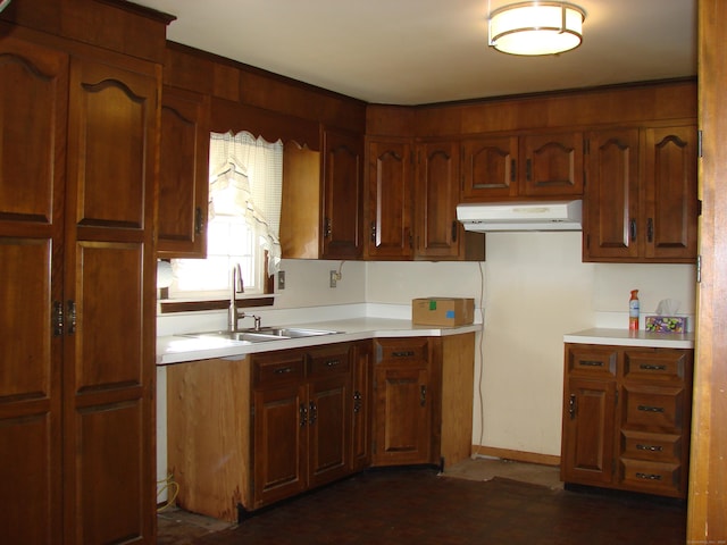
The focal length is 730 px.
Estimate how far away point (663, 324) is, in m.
4.410
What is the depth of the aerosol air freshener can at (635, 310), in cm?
447.3
